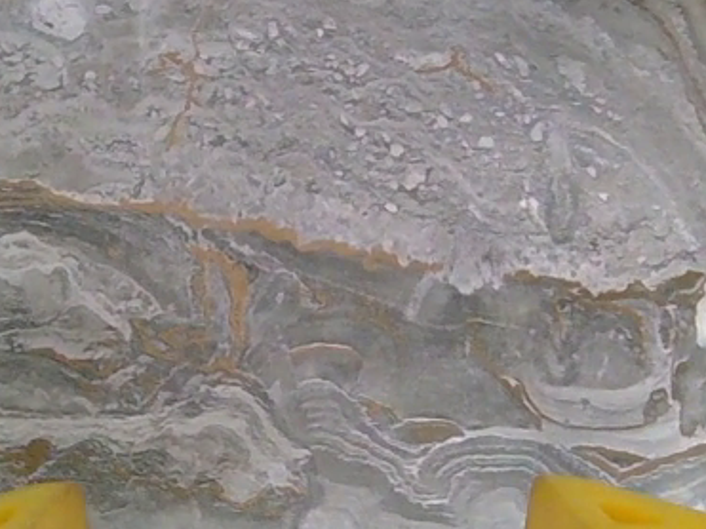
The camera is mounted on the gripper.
Is the surface at column 495, row 240 more remote from the camera than the surface at column 259, row 484? (Y/N) Y
Give the depth of the surface at column 476, row 174 relative to the camera. Roughly 17.9 cm
What is the Euclidean distance between the surface at column 465, row 94 and the surface at column 499, row 191? Roughly 2.5 cm
Please tell me the depth of the surface at column 347, row 124 as seen from the camera. Roughly 16.6 cm
Checking: how far is the surface at column 259, row 484 from the surface at column 495, row 240? Roughly 7.8 cm
How far back from the lens is the surface at column 547, row 113? Roughly 19.0 cm
Let me know the depth of the surface at column 465, row 94. Roughly 18.1 cm
distance camera the surface at column 499, row 191 Roughly 18.1 cm
